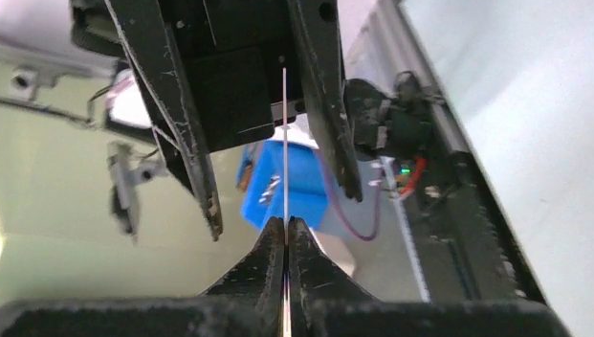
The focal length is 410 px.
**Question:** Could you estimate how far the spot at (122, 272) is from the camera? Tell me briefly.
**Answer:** Looks like 172.4cm.

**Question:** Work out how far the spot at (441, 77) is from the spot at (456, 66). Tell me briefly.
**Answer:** roughly 2.9cm

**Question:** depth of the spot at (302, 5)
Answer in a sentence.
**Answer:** The camera is 17.6cm from the spot at (302, 5).

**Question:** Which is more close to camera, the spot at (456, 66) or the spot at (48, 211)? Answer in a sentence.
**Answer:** The nearer one is the spot at (456, 66).

